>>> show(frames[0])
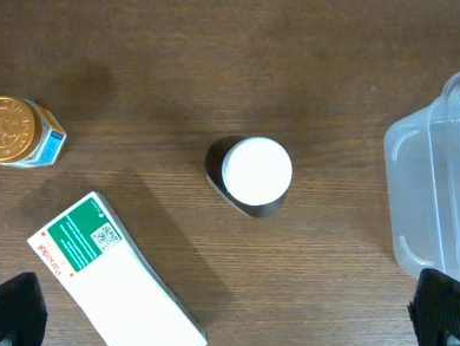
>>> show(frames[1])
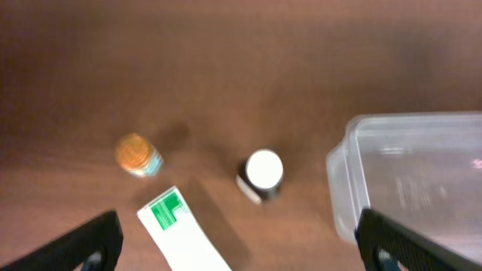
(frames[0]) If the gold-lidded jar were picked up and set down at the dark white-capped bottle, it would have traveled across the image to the right.
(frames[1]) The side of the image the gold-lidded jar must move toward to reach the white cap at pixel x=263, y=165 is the right.
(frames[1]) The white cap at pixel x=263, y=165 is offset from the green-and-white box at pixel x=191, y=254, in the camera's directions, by 73 mm to the right, 102 mm up and 50 mm back.
